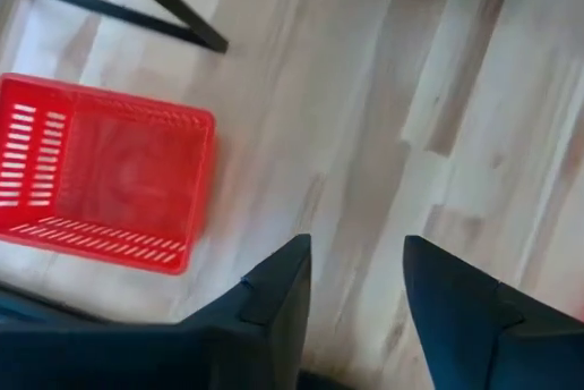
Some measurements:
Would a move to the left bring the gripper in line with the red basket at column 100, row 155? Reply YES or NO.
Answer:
YES
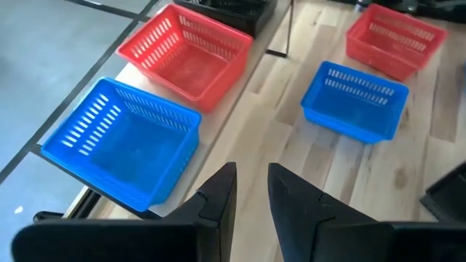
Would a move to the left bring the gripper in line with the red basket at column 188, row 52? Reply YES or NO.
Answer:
YES
